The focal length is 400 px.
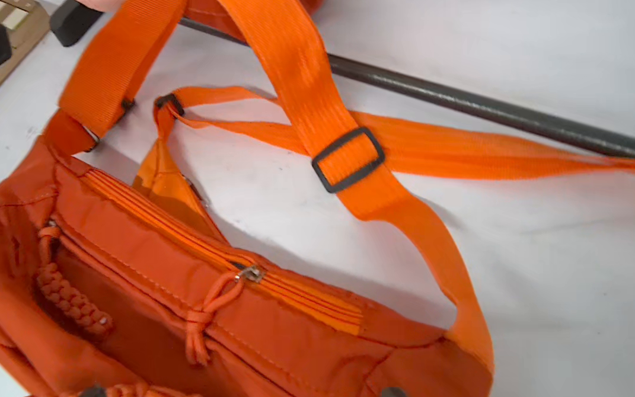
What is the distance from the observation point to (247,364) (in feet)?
0.669

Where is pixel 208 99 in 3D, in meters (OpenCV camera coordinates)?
(-0.093, -0.078, 0.322)

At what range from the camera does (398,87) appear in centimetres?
30.0

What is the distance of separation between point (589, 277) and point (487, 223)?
52 millimetres

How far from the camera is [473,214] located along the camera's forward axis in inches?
10.29

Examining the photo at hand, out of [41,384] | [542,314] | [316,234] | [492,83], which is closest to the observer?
[41,384]

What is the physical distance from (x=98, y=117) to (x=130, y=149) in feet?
0.127

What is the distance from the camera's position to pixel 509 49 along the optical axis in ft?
1.017

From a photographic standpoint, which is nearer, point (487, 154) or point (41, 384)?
point (41, 384)

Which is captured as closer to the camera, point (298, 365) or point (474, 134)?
point (298, 365)

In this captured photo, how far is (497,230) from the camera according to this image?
0.256 metres

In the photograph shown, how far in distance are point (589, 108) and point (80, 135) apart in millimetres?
355

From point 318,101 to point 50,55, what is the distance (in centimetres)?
33.1

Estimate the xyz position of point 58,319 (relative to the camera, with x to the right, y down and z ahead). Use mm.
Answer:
(-153, 67, 212)

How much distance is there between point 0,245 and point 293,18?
0.712 ft

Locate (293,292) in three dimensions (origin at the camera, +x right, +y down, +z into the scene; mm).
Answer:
(-15, 46, 214)

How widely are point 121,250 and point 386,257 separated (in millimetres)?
165

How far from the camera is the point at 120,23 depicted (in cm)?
24.0

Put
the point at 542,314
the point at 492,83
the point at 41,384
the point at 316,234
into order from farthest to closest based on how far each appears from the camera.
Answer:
the point at 492,83 > the point at 316,234 > the point at 542,314 > the point at 41,384

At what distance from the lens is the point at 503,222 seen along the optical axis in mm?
257

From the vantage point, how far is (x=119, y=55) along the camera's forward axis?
257 mm

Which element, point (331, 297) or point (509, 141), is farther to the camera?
point (509, 141)

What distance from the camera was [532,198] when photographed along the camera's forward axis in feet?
0.859
